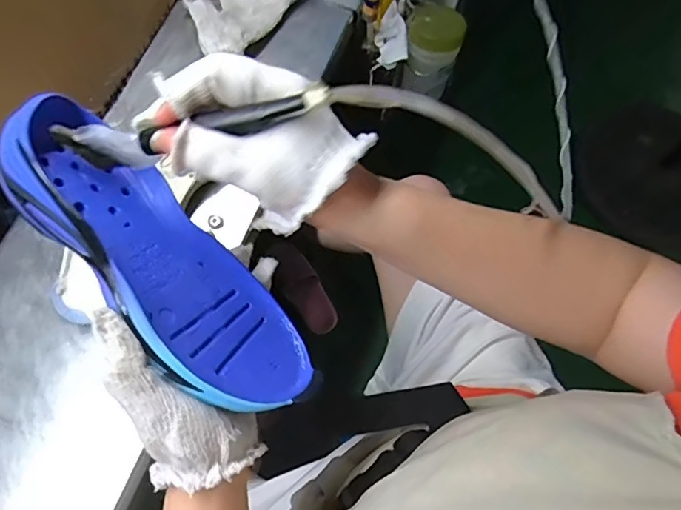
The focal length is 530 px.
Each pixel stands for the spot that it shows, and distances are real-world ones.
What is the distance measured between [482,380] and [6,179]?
1.474 feet

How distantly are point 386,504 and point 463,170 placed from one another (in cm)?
126.0

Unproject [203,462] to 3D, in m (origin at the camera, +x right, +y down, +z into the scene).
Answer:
(-0.077, 0.117, 0.293)

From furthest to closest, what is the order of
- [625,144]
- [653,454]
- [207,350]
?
[625,144]
[207,350]
[653,454]

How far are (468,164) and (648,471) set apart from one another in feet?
4.17

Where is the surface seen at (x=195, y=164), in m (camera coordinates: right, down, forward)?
(-0.078, -0.048, 0.278)

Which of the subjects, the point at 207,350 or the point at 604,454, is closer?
the point at 604,454

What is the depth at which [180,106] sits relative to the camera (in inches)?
10.75

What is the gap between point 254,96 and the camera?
0.28m

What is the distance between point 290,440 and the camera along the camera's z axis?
1123 millimetres

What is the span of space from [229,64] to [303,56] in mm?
423

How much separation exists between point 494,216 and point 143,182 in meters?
0.22

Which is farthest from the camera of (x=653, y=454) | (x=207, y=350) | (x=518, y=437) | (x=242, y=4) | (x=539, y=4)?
(x=242, y=4)

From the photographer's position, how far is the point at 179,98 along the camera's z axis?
0.27 meters

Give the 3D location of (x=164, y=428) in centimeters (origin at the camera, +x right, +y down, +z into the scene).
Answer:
(-9.7, 9.5, 28.5)

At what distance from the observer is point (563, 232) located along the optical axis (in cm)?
33.8

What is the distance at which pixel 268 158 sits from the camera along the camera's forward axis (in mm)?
274

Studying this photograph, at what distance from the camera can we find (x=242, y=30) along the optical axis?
62.0 centimetres

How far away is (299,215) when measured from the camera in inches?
11.28

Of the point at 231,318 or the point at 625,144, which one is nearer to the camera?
the point at 231,318

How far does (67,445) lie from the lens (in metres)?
0.48

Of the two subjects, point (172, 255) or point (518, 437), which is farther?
point (172, 255)

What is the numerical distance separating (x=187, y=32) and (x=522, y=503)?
2.074ft
